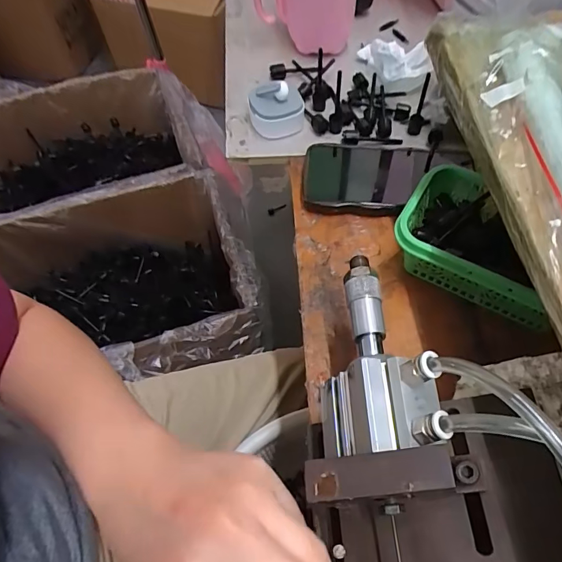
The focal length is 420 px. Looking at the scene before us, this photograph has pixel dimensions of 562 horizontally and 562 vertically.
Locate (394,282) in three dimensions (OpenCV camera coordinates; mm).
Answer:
(99, 2, 360)

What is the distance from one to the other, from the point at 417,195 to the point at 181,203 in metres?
0.596

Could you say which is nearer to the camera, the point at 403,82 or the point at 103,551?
the point at 103,551

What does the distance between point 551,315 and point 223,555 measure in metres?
0.178

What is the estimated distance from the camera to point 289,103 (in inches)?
17.71

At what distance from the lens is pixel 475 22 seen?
0.999 feet

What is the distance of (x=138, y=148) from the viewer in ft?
3.392

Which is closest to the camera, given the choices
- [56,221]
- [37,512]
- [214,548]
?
[214,548]

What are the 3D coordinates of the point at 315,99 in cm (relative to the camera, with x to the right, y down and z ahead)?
(4.0, -19.7, 48.7)

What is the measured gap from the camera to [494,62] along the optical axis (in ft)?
0.876

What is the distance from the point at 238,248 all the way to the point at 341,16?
0.353 m

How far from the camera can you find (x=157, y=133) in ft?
3.465

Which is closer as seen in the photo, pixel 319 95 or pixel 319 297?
pixel 319 297

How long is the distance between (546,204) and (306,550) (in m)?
0.206

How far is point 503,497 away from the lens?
0.717 feet

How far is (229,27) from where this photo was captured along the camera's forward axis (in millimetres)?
563

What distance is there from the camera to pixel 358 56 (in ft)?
1.703

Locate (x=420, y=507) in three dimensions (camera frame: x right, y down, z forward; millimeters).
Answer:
(82, 134, 231)

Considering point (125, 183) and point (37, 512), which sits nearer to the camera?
point (37, 512)

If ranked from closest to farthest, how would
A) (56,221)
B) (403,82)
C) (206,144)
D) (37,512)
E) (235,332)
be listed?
(37,512)
(403,82)
(235,332)
(56,221)
(206,144)

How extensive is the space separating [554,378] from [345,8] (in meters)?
0.463

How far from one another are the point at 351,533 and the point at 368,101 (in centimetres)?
42.5

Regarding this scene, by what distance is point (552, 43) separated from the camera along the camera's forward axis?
262 mm
